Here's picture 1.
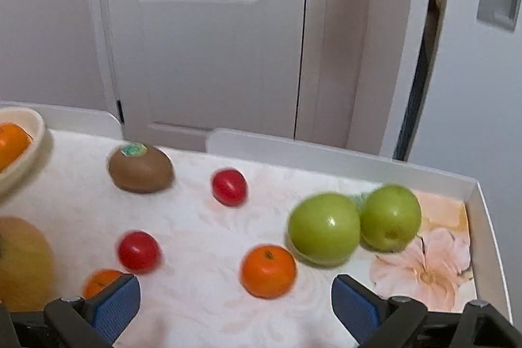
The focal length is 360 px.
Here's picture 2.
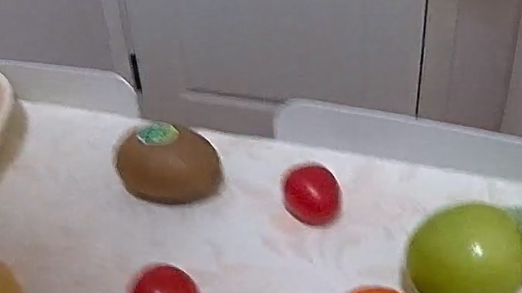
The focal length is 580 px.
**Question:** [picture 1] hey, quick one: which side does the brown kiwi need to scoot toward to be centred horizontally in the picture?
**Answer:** Right.

